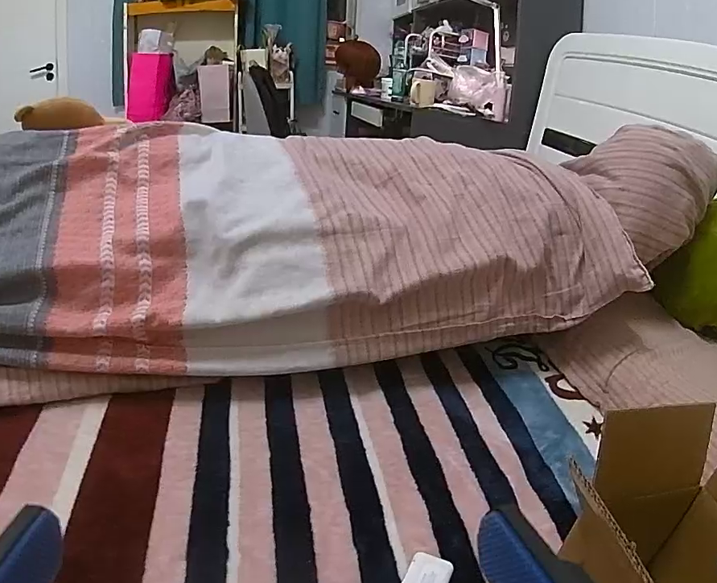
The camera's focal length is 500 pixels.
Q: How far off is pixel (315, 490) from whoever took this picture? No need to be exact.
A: 17 inches
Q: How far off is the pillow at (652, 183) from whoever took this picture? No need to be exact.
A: 24 inches
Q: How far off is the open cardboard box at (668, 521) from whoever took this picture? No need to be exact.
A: 13 inches
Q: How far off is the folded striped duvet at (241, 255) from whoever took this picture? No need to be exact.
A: 21 inches
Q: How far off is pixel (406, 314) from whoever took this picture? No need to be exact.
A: 23 inches
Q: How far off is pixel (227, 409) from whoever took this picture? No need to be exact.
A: 20 inches
